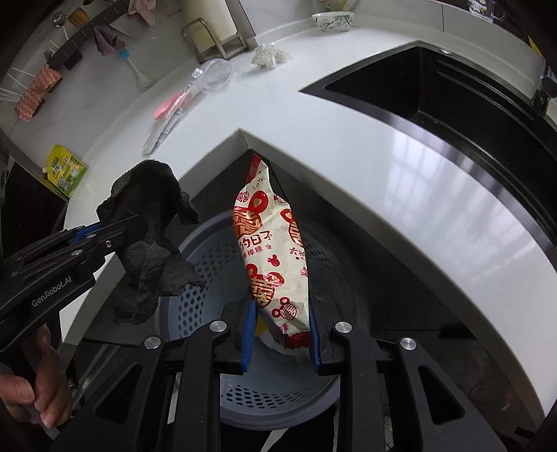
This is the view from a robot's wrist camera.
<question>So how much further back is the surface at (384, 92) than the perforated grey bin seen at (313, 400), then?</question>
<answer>0.135 meters</answer>
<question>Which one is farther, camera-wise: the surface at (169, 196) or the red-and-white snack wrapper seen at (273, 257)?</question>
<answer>the surface at (169, 196)</answer>
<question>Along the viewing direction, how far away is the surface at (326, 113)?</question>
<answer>0.201 meters</answer>
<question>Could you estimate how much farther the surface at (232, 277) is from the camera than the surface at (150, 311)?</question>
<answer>0.224 meters</answer>
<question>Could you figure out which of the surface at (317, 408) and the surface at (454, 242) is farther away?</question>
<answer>the surface at (317, 408)</answer>
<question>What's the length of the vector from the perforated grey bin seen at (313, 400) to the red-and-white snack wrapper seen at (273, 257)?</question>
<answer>0.161 meters</answer>
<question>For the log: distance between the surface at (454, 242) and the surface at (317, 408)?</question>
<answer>0.185 meters</answer>
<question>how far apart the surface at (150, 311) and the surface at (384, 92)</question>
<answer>0.473 meters</answer>
